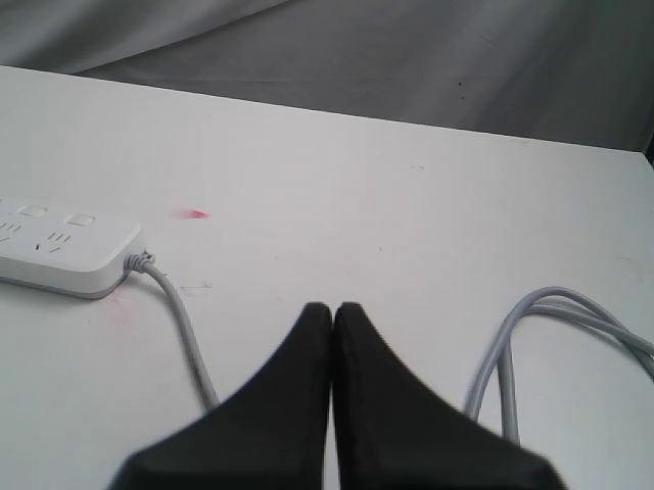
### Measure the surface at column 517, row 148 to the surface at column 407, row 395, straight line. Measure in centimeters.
62.9

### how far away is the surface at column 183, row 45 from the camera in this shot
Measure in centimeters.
124.0

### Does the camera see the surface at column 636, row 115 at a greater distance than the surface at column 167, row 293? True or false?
True.

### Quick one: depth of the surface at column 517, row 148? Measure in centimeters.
64.7

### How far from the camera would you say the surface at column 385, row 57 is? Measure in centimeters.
120.8

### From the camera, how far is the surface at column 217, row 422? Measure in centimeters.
6.7

